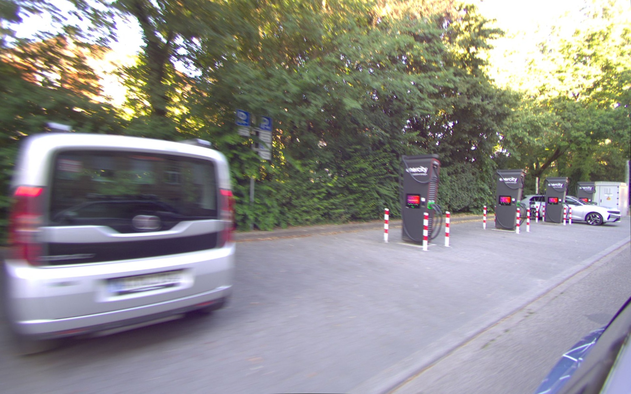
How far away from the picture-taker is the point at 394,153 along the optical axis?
13922mm

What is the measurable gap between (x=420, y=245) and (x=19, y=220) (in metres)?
7.88

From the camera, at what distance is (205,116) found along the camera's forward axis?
8646mm

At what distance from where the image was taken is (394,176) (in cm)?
1372

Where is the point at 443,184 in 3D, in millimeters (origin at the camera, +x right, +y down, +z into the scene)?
(6611, -445, 16265)

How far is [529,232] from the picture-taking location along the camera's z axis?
11.9 m

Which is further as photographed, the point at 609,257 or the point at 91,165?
the point at 609,257

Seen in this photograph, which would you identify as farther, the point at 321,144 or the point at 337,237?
the point at 321,144

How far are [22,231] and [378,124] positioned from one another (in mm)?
11482

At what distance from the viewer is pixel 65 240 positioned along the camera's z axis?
8.06 feet

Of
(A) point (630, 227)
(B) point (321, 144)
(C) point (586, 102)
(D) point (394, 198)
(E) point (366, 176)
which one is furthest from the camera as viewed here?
(C) point (586, 102)

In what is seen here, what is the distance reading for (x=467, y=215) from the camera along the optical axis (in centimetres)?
1684

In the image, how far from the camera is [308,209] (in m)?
10.9

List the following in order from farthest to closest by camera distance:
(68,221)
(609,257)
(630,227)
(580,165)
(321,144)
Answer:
(580,165) > (630,227) > (321,144) > (609,257) > (68,221)

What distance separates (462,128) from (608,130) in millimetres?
12617

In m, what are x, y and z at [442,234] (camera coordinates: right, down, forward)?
(4.18, 1.29, 10.43)

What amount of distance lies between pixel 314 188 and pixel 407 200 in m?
3.22

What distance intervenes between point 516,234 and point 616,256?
3.33m

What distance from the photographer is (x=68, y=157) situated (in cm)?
249

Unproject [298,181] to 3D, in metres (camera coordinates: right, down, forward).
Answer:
(-0.42, -0.38, 10.49)

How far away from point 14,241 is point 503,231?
43.2 feet

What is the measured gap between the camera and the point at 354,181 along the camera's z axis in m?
11.8

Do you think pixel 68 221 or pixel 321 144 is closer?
pixel 68 221
